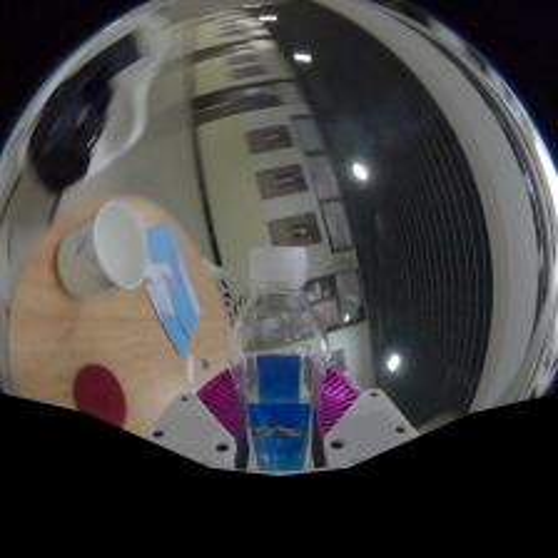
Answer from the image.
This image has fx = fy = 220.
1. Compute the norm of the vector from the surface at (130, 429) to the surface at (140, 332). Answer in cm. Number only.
19.6
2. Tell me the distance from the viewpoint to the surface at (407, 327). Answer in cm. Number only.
259.9
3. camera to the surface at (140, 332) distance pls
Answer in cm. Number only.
34.8
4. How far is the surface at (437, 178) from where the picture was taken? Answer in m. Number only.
1.365
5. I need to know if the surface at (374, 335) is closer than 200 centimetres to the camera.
nope
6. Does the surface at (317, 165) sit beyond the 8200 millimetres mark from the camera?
nope
